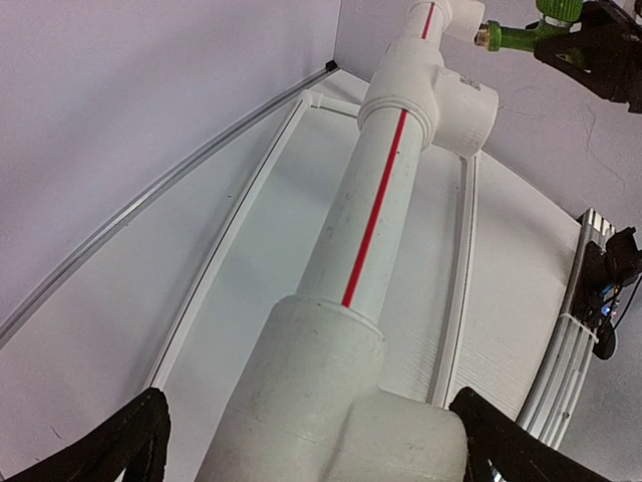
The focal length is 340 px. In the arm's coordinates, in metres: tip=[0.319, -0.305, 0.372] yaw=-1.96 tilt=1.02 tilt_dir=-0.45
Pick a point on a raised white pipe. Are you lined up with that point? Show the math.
Raised white pipe: pixel (386, 191)
Spot straight below the gripper: (313, 407)
Offset right in the picture ≈ 0.020 m
Offset up in the picture ≈ 0.060 m
Picture right, in the arm's axes = (cos(yaw), sin(yaw)) = (cos(-1.96), sin(-1.96)) = (-0.379, -0.925)
Picture up, in the arm's axes = (-sin(yaw), cos(yaw)) = (0.925, -0.379)
Move = offset right × picture right + offset up × picture up = 0.020 × (-0.379, -0.925) + 0.060 × (0.925, -0.379) = (0.048, -0.041) m
Goal = tip + move = (0.319, -0.305) + (0.048, -0.041) = (0.367, -0.346) m
Distance to move = √(0.048² + (-0.041)²) = 0.063 m
Lined up (within 0.02 m)? 0.063 ≥ 0.02, so no
